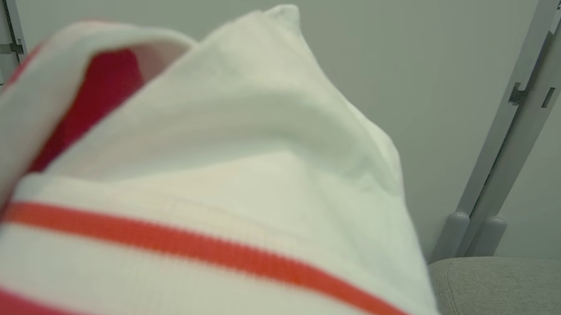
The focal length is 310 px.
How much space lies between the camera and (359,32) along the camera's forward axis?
0.522 m

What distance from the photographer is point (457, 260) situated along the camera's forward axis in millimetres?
417

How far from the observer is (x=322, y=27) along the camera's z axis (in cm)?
52.3

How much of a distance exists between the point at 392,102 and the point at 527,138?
0.780 feet

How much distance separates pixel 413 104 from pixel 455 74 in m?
0.079

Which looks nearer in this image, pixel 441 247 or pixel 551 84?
pixel 551 84

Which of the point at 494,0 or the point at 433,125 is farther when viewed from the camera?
the point at 433,125

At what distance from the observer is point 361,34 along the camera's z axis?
0.524 meters

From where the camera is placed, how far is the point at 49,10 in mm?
543

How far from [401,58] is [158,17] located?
1.447 ft

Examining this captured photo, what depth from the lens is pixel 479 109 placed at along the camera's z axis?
56.3cm

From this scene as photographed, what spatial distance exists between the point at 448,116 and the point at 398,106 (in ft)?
0.278

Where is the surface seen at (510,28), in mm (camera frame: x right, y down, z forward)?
(356, -202, 501)

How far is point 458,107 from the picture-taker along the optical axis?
1.852 ft

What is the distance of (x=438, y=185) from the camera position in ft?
2.089

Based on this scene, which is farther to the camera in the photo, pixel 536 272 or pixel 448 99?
pixel 448 99

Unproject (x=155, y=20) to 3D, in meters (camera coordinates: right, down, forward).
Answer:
(-0.234, -0.259, 0.536)
